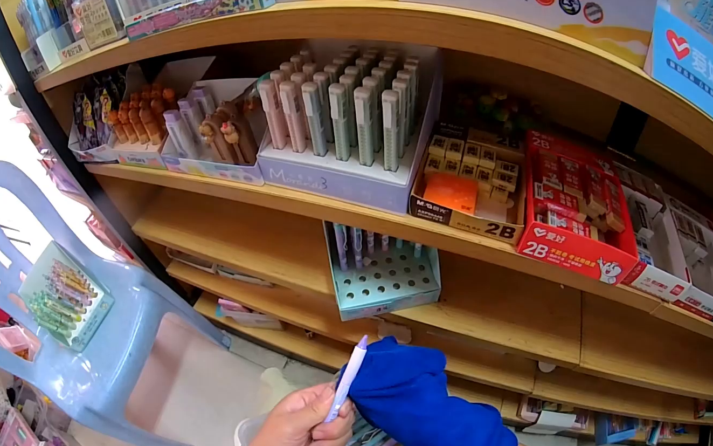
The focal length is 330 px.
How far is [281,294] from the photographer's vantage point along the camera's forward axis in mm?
709

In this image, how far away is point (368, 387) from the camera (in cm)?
25.1

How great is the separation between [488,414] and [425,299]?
0.712 ft

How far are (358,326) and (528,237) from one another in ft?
1.511

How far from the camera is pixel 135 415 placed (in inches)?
32.52

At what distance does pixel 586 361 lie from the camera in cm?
40.0

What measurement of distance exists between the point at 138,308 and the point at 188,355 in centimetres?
46.0

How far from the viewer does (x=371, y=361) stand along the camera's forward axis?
26.2cm

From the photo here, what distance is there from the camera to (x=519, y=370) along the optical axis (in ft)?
1.851

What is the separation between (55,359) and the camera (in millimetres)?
486

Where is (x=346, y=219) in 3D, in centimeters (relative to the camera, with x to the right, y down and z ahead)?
(-1.0, -0.4, 33.5)

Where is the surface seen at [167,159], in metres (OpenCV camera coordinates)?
(-0.248, -0.091, 0.387)

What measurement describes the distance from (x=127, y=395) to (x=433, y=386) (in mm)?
591

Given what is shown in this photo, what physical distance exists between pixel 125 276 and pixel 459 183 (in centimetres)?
70.3

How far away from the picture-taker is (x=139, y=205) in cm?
63.7

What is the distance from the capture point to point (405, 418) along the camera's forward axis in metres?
0.239

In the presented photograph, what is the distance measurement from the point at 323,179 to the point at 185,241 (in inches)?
16.35

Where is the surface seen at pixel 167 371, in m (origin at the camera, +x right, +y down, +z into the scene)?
(-0.630, 0.489, 0.903)
